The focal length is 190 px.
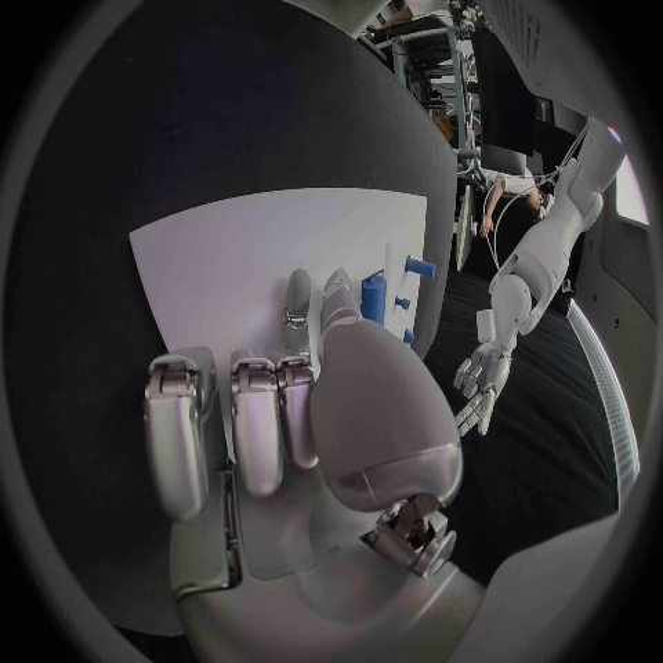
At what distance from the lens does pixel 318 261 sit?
144mm

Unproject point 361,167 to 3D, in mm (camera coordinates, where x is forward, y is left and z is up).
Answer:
(153, -33, 128)

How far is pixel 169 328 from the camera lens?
0.256ft

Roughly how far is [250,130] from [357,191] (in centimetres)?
10.5

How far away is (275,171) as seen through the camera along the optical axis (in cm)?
10.1

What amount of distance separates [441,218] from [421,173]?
200 mm

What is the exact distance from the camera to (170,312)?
0.253 ft

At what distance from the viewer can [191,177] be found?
0.068m

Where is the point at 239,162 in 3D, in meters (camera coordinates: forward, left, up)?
(0.083, 0.050, 0.078)

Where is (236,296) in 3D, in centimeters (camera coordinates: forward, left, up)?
(10.5, 5.5, 1.7)

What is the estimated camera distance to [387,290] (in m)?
0.232

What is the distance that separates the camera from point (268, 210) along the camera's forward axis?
0.341 feet

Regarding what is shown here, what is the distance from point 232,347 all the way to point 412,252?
0.282 metres

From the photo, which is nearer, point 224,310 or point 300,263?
point 224,310

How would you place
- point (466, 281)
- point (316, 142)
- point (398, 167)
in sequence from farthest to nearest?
point (466, 281)
point (398, 167)
point (316, 142)

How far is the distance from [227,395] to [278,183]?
119mm

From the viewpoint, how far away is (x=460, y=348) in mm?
1149

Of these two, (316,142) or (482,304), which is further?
(482,304)

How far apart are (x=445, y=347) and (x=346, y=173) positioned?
4.373ft

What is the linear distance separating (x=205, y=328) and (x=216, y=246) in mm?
38

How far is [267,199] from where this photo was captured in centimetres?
10.1

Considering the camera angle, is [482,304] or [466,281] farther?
[466,281]

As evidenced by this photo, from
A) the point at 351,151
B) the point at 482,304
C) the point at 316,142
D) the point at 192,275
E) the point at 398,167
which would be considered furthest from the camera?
the point at 482,304
